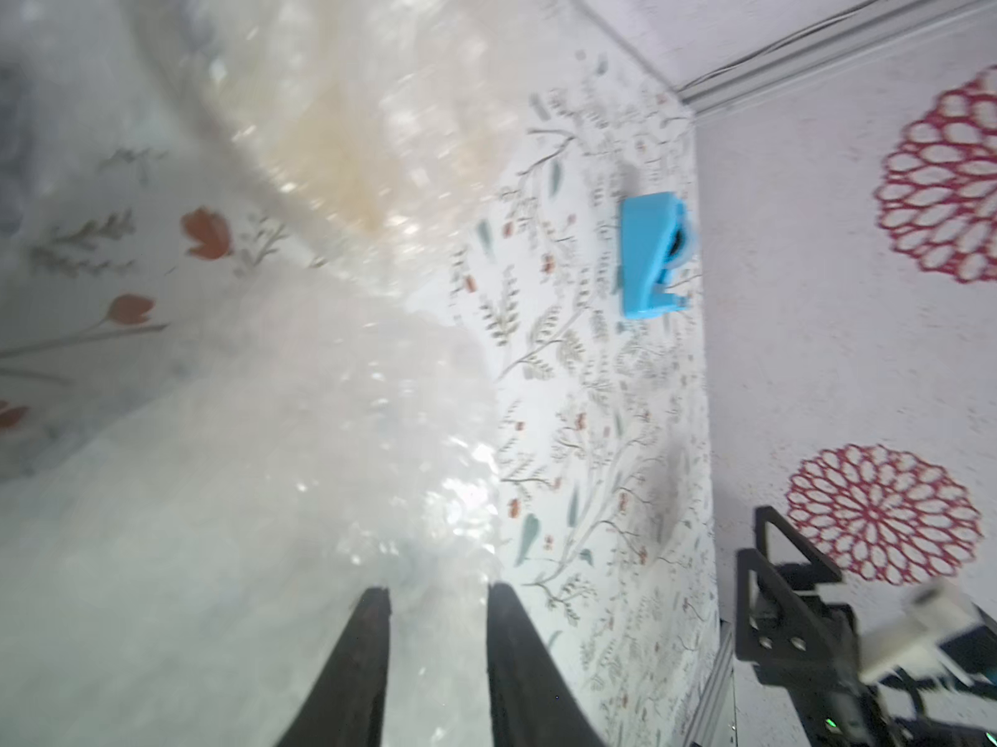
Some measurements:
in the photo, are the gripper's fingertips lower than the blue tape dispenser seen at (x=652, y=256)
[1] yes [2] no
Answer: 1
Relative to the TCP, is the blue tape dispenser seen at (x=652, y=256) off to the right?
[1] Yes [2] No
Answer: 1
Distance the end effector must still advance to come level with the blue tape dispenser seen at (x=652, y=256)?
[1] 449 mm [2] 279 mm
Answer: 2
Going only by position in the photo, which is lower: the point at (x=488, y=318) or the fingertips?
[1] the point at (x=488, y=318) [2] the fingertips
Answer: 2
